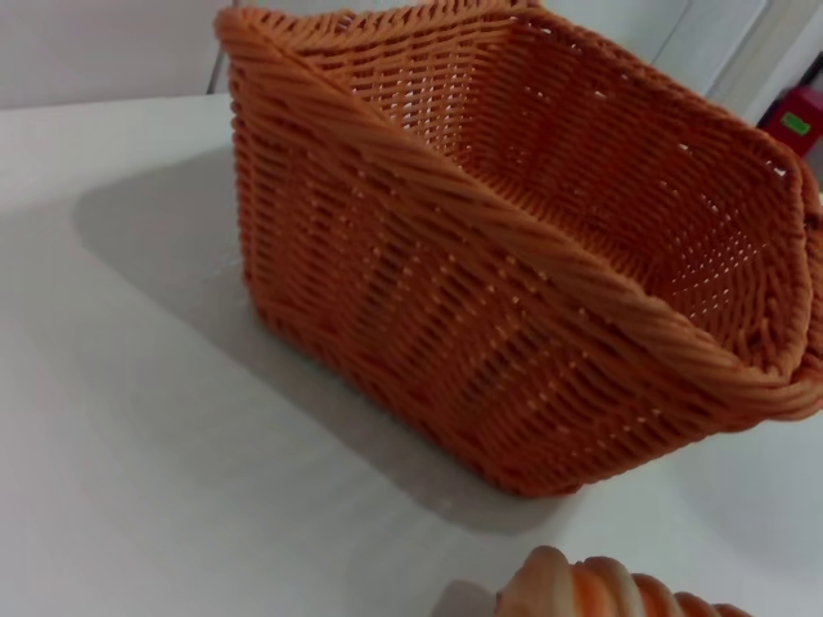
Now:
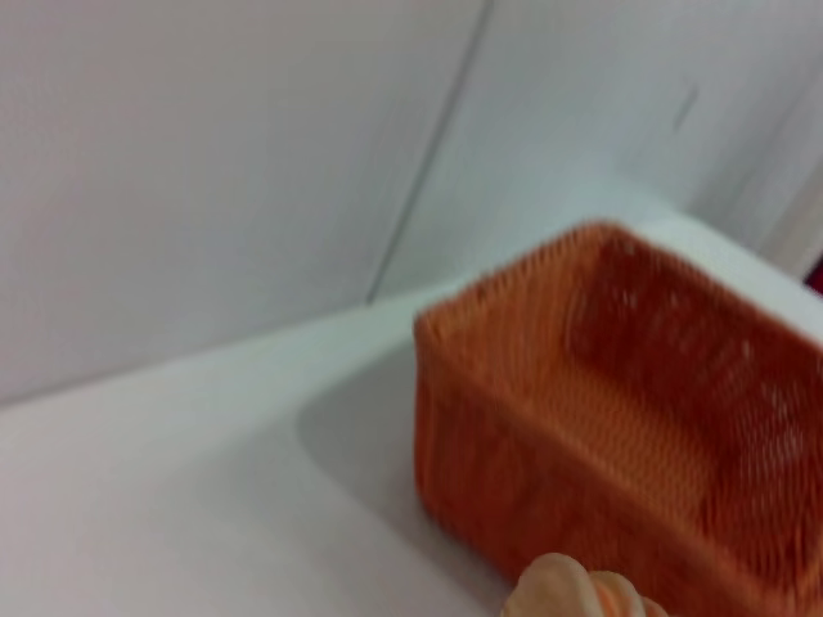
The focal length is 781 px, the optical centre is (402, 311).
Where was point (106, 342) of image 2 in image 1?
out of view
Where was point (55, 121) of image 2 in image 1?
out of view
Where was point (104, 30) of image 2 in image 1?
out of view
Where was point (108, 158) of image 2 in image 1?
out of view
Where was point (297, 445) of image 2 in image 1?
[76, 240]
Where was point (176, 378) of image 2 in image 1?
out of view
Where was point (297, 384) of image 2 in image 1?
[87, 171]
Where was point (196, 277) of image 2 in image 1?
out of view
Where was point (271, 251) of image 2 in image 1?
out of view
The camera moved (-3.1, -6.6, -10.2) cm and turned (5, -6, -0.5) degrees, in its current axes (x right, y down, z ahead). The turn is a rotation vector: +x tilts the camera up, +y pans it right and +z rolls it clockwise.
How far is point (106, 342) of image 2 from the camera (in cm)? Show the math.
In image 1: out of view, so can't triangulate
Depth ~ 33.5 cm
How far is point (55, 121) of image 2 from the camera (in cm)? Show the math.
In image 1: out of view, so can't triangulate
Depth ~ 25.3 cm
